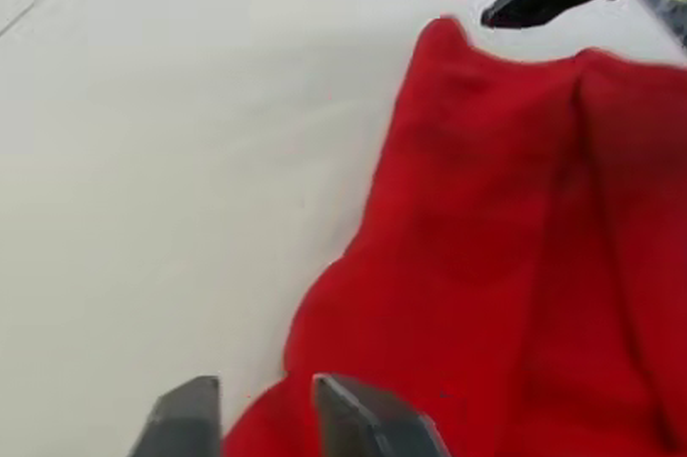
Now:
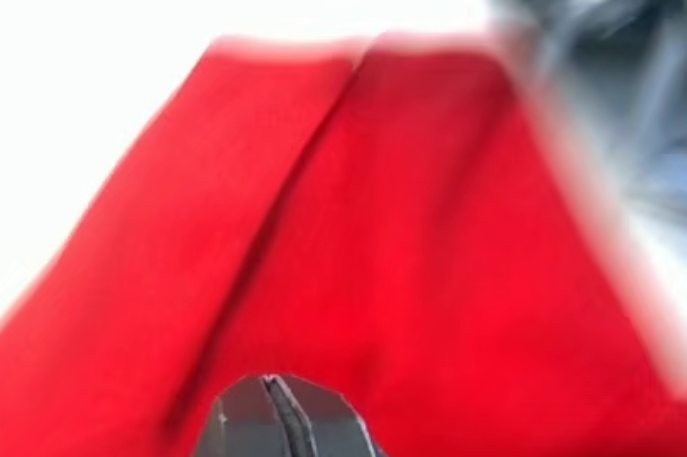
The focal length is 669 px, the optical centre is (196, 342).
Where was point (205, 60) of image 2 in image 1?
[413, 76]
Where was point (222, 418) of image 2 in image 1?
moved
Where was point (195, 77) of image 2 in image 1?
[403, 93]
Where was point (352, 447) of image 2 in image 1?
on the gripper
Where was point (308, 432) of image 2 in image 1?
on the gripper
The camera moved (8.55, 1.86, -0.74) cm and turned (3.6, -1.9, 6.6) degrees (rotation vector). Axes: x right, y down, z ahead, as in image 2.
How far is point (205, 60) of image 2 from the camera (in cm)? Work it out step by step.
Match in image 1: (413, 76)
Lens distortion: small
With the camera's turn undone = (413, 76) rotated by (-3.6, 1.9, -6.6) degrees = (403, 97)
Shift in x = 403 - 205 = 198 px
Pixels from centre = 403 - 196 = 207 px
Depth = (focal length · move right - pixels from centre · move ahead) / shift = (669 · 8.55 - 207 · (-0.74)) / 198 = (5719.95 - (-153.18)) / 198 = 5873.13 / 198 = 29.7 cm
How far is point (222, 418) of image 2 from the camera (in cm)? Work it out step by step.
Match in image 1: it moved, so can't triangulate
Estimated depth ≈ 7.4 cm
